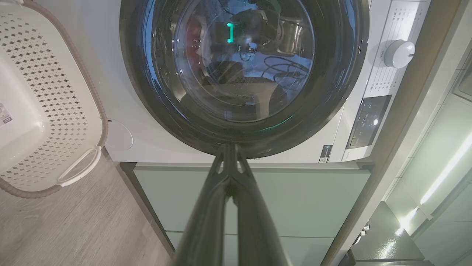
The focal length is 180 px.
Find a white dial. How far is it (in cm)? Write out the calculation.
Location: (399, 54)
Edge pixels: (394, 67), (401, 39)
Size in pixels = √((401 - 394)² + (67 - 39)²) = 29 px
Actual size ≈ 5.5 cm
Depth = focal length × actual size / size in pixels = 180 × 5.5 / 29 = 34.1 cm
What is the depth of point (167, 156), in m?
0.56
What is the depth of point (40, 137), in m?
0.40
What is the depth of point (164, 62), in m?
0.39
